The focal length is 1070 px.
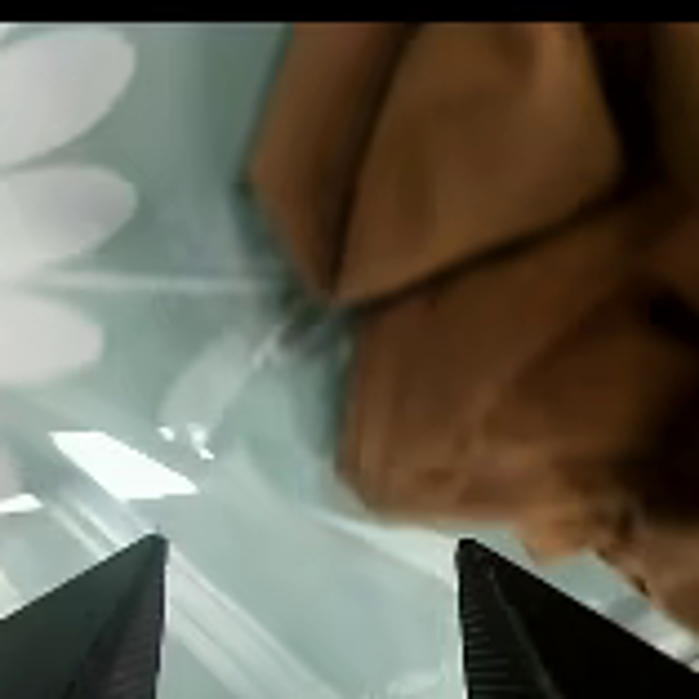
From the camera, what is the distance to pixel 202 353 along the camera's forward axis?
177 millimetres

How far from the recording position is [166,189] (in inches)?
6.24

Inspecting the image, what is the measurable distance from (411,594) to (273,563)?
62 mm

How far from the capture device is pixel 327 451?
0.215 meters

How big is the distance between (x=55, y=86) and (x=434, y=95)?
0.180ft

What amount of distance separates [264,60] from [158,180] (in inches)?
0.97

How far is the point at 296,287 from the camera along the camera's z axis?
18.7cm

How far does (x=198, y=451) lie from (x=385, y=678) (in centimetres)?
12.2

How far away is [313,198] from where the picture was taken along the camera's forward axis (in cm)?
17.3

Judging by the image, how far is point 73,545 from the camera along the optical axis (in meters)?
0.174

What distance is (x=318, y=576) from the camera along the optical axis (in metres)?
0.233

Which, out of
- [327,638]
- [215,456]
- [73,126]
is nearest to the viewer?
[73,126]

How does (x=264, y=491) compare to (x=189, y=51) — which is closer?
(x=189, y=51)

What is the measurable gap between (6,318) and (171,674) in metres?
0.094

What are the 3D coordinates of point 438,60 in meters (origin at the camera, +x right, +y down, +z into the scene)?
(0.013, -0.042, 0.159)

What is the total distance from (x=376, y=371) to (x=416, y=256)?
0.104 ft

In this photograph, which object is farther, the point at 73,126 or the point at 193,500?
the point at 193,500

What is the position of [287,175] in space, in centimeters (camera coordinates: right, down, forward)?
(-1.0, -2.7, 16.9)

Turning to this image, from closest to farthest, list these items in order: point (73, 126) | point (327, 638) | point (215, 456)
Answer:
1. point (73, 126)
2. point (215, 456)
3. point (327, 638)

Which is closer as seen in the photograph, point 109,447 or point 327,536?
point 109,447

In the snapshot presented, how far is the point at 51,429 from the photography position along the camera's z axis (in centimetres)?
16.0

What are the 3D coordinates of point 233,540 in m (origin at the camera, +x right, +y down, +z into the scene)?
(-0.022, 0.037, 0.205)

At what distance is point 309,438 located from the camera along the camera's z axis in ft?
0.685
